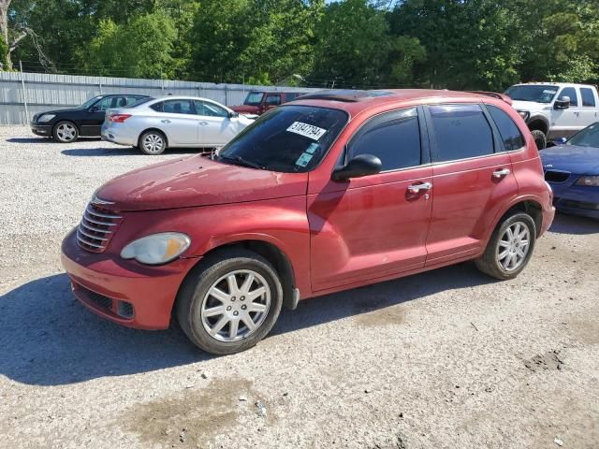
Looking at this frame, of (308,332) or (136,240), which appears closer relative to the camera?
(136,240)

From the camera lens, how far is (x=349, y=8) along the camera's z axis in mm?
33625

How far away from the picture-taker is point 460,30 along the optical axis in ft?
103

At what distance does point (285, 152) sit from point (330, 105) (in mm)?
655

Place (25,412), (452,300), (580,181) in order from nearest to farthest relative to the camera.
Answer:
(25,412), (452,300), (580,181)

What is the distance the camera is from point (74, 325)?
158 inches

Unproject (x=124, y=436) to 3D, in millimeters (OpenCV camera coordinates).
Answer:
(-964, 1165, 2834)

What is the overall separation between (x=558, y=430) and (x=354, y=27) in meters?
33.2

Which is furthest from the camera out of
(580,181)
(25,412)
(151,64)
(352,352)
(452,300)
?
(151,64)

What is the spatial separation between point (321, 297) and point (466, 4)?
31.8 meters

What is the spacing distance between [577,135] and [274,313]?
7.86 m

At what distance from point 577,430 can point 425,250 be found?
6.00ft

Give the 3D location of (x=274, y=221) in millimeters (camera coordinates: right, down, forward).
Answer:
(-173, -23, 3605)

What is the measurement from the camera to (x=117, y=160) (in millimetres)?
11852

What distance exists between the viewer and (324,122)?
4.23 metres

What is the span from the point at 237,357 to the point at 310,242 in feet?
3.19

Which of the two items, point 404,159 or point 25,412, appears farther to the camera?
point 404,159

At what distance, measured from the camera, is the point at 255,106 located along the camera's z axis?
18844 mm

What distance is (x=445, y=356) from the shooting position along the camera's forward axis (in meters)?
3.76

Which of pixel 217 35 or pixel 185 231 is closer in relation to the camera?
pixel 185 231

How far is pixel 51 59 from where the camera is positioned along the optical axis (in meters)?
37.5

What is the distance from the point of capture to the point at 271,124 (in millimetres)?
4578

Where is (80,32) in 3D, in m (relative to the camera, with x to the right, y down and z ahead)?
(-15.37, -13.53, 36.28)
